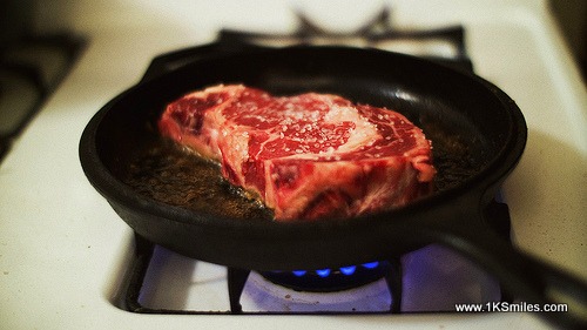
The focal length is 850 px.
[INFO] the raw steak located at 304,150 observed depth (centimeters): 47
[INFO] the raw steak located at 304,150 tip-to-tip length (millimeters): 155
